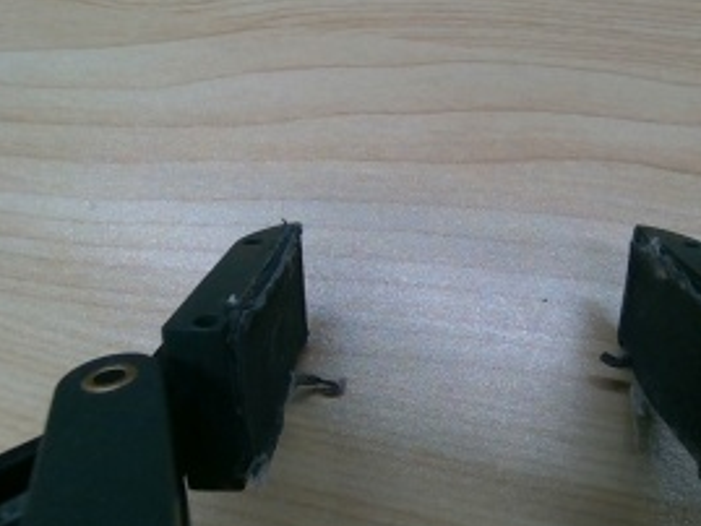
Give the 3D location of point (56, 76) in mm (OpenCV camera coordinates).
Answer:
(-73, -47, 149)

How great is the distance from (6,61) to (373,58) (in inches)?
3.68

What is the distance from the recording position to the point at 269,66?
144 mm

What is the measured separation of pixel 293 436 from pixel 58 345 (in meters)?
0.05

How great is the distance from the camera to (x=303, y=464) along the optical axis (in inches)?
3.95

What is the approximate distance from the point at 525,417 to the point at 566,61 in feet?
0.30

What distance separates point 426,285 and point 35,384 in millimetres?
75

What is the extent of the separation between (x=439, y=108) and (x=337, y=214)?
0.04m

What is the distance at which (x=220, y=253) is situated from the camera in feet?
0.40

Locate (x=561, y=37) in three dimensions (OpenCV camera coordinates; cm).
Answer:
(5.5, -5.9, 14.1)

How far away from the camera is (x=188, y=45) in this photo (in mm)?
150

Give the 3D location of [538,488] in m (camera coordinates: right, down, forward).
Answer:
(0.032, 0.038, 0.094)

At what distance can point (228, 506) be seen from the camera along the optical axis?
99 millimetres

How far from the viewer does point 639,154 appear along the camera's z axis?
0.400ft

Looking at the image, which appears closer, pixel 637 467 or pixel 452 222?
pixel 637 467

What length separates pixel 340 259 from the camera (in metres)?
0.12

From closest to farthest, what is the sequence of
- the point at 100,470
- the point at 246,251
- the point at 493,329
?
the point at 100,470
the point at 246,251
the point at 493,329

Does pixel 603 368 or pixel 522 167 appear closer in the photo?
pixel 603 368

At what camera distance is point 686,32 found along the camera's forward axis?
0.452 feet

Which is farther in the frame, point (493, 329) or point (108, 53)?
point (108, 53)

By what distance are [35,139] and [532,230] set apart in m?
0.12

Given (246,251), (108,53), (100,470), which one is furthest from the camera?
(108,53)

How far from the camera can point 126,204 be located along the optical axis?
12.9cm
